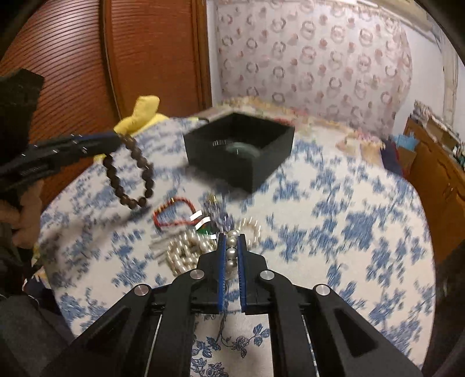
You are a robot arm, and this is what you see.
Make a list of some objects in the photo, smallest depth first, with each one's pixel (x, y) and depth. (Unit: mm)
silver jewelry: [216, 209]; 204 mm
black box: [205, 145]; 234 mm
yellow plush toy: [144, 114]; 609 mm

